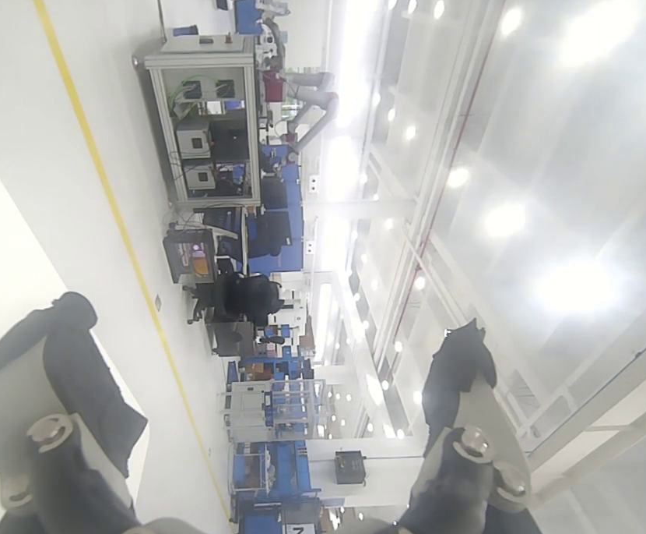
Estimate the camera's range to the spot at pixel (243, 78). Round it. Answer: 11 feet
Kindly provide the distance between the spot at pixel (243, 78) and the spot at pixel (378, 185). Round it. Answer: 12 feet
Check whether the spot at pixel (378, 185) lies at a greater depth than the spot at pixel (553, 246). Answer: Yep
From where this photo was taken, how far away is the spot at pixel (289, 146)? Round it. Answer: 14 feet
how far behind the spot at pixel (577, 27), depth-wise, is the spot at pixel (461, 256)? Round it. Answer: 5 feet
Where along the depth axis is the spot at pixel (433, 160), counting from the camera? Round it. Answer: 19 feet
